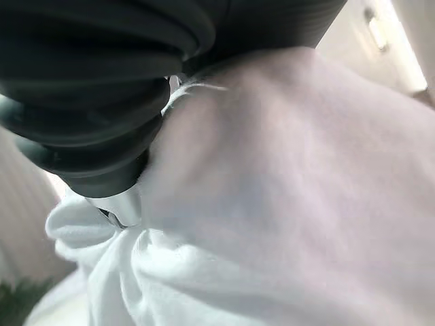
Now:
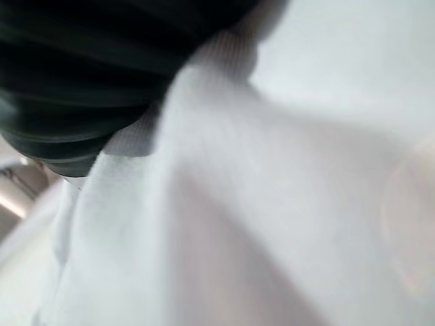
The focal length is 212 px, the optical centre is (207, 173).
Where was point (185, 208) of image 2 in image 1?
out of view
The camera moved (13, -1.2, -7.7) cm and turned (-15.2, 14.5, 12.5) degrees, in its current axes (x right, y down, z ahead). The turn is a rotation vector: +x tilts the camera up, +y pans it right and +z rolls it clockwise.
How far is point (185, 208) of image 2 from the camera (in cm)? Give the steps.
Same point in image 1: out of view, so can't triangulate
Estimated depth ≈ 7.2 cm
